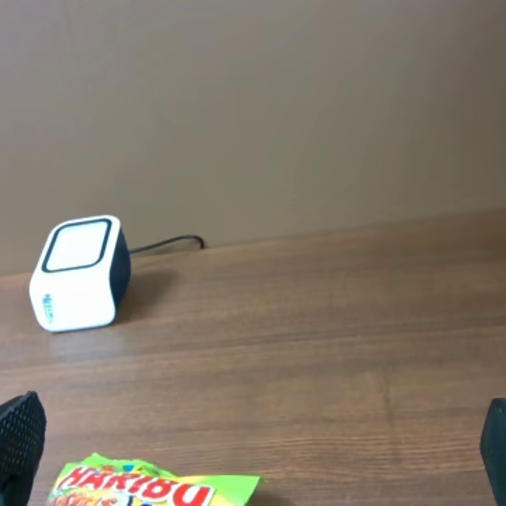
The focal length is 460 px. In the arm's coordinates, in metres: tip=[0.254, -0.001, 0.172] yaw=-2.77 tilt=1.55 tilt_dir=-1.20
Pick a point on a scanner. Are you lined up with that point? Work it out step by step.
Scanner: pixel (80, 274)
Going straight down, the gripper lands: below the image
Offset right in the image ~ -0.216 m
Offset up in the image ~ 0.354 m
Image right, in the arm's axes = (cos(yaw), sin(yaw)) = (cos(-2.77), sin(-2.77)) = (-0.932, -0.363)
Image up, in the arm's axes = (-sin(yaw), cos(yaw)) = (0.363, -0.932)
Move = offset right * image right + offset up * image up = -0.216 * (-0.932, -0.363) + 0.354 * (0.363, -0.932) = (0.330, -0.252) m
New position = tip + move = (0.254, -0.001) + (0.330, -0.252) = (0.584, -0.253) m
Distance to move = sqrt(0.330**2 + (-0.252)**2) = 0.415 m
Lined up (within 0.02 m)? 0.415 >= 0.02, so no
